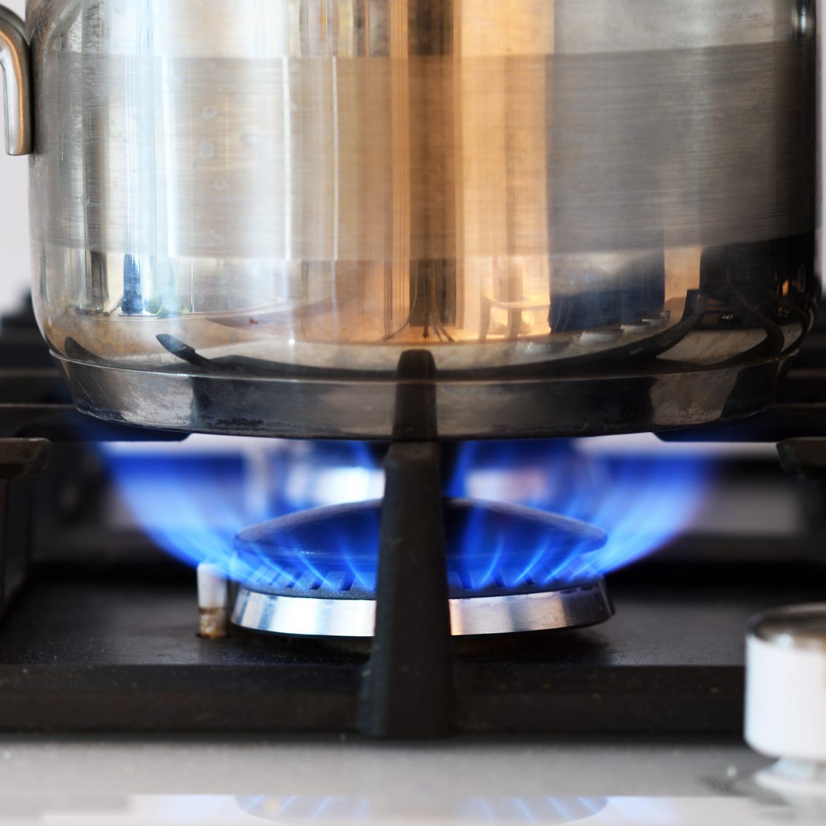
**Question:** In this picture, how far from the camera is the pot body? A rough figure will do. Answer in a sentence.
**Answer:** The range from the camera to the pot body is 46 centimeters.

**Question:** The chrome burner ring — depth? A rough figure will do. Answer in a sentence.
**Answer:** In camera coordinates, the chrome burner ring has a depth of 50 centimeters.

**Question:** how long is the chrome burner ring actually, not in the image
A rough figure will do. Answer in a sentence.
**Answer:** A ruler laid along the chrome burner ring would read about 8 centimeters.

